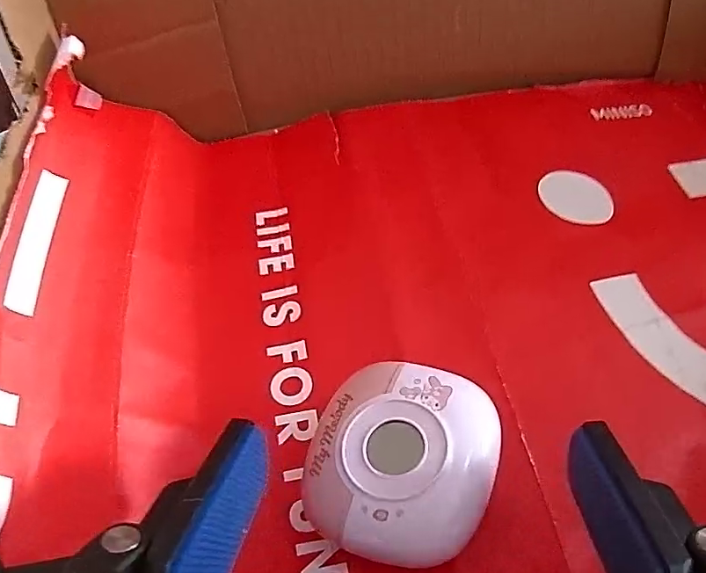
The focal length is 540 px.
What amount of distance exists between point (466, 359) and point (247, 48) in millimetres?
156

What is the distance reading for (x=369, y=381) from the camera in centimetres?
13.7

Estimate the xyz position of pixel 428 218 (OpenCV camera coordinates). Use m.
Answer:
(0.028, -0.025, 0.200)

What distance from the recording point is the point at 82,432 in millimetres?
137

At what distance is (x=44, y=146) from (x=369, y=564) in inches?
6.99

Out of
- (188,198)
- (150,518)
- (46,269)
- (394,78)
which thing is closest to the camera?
(150,518)

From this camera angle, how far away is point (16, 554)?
0.351 feet

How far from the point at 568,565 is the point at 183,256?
16.3 centimetres

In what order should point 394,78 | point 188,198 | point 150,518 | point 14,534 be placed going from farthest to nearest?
point 394,78, point 188,198, point 14,534, point 150,518

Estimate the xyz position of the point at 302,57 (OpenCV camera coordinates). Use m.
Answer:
(-0.024, -0.099, 0.221)

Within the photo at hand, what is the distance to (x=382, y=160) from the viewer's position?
0.222 meters

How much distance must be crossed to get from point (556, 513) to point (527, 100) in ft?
0.630

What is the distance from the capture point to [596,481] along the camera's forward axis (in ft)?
0.309

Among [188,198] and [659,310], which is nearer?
[659,310]

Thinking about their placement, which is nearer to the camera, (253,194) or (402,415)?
(402,415)

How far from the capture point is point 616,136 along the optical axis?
226mm

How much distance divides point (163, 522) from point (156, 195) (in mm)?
147

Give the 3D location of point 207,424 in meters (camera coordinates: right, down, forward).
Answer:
(-0.045, 0.041, 0.157)

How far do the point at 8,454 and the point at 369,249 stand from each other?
0.452 feet

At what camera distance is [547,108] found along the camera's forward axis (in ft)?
0.781

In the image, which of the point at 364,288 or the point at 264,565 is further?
the point at 364,288

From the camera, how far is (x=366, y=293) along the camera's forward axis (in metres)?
0.182

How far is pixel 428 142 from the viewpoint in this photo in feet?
0.744
